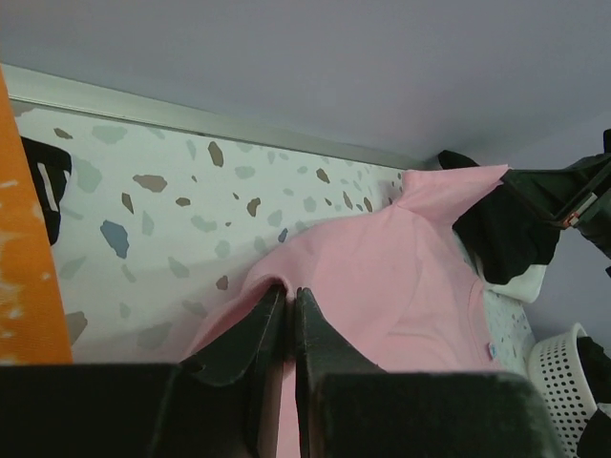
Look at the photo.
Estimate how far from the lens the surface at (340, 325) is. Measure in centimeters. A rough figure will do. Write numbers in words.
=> Thirty-one centimetres.
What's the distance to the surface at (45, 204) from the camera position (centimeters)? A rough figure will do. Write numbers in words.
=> Sixteen centimetres.
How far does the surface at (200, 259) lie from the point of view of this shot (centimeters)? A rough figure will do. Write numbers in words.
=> Twenty-three centimetres.
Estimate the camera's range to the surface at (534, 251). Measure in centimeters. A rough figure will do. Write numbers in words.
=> Sixty-nine centimetres.
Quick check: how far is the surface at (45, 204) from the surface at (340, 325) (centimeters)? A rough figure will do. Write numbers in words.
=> Twenty-two centimetres.
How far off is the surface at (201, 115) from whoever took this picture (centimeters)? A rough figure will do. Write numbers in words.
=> Thirty centimetres.
